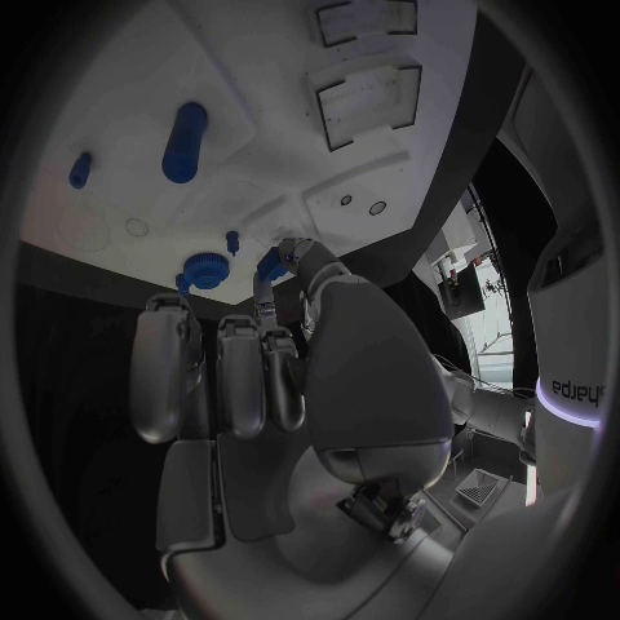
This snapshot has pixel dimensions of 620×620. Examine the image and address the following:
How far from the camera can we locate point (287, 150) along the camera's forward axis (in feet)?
0.368

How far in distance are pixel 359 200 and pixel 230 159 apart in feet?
0.444

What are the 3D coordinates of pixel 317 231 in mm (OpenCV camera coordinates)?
(15, -81, 216)

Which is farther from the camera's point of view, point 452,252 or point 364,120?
point 452,252

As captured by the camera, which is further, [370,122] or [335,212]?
[335,212]

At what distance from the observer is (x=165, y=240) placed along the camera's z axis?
0.468 feet

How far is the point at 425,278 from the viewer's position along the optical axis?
1345 mm

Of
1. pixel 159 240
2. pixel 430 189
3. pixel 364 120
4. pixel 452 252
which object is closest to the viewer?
pixel 364 120

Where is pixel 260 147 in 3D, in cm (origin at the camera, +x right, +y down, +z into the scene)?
(-3.3, -9.5, 10.4)

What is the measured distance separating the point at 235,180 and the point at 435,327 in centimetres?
158.0

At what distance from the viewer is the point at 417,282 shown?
1.328m

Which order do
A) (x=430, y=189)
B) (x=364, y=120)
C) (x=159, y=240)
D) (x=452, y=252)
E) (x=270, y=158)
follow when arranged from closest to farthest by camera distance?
(x=364, y=120) → (x=270, y=158) → (x=159, y=240) → (x=430, y=189) → (x=452, y=252)

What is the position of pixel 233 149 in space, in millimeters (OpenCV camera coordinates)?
(-46, -82, 87)

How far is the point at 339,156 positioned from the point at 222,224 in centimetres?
12.4

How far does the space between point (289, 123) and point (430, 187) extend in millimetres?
208

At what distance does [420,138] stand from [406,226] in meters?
0.160

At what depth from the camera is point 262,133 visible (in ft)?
0.312

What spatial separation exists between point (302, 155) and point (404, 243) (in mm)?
303

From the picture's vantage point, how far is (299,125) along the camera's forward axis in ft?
0.317

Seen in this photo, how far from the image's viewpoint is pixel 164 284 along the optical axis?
207mm

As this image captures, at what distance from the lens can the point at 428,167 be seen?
143mm

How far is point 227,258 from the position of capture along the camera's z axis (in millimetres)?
215

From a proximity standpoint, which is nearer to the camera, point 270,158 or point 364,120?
point 364,120
